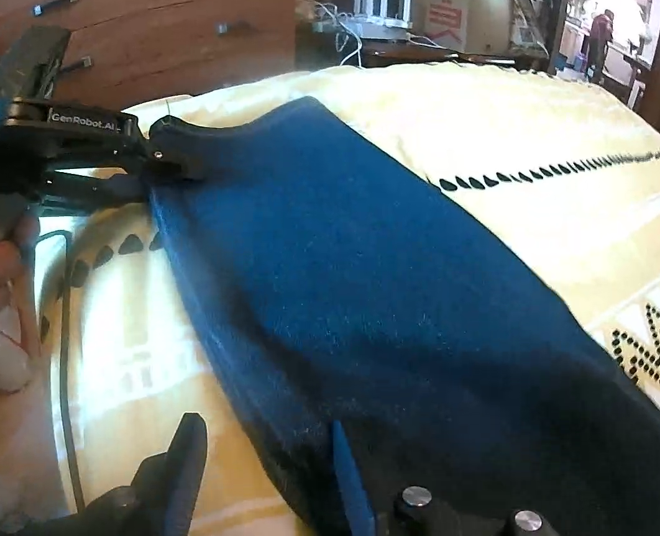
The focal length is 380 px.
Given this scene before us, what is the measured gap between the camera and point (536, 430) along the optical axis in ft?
0.43

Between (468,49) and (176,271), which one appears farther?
(468,49)

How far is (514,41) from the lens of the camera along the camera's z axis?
127.4cm

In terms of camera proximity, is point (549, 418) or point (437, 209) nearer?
point (549, 418)

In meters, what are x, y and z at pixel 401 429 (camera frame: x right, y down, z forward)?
(0.028, 0.058, 0.129)

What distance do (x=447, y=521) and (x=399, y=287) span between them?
0.408ft

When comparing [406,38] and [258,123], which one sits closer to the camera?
[258,123]

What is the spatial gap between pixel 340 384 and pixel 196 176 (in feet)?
0.54

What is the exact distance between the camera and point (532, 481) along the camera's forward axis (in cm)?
11.6

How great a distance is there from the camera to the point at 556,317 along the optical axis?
182mm

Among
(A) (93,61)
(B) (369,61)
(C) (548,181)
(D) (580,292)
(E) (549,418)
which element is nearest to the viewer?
(E) (549,418)

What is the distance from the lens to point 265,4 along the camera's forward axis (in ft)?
2.90

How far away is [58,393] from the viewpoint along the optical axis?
0.415 ft

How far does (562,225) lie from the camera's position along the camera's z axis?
0.29 meters

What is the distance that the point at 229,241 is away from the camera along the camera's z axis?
0.19 metres

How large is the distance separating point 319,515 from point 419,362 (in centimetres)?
7.4

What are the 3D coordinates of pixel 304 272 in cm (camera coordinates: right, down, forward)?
(-1.2, 0.2, 18.3)

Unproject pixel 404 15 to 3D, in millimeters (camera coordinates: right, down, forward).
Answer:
(305, -931, 1147)

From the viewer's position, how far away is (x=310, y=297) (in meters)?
0.17

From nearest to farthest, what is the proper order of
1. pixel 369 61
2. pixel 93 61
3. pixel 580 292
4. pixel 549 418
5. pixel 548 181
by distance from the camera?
pixel 549 418, pixel 580 292, pixel 548 181, pixel 93 61, pixel 369 61

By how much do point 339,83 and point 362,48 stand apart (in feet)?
2.78

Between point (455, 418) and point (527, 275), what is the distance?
111 mm

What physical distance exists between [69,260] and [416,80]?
1.546ft
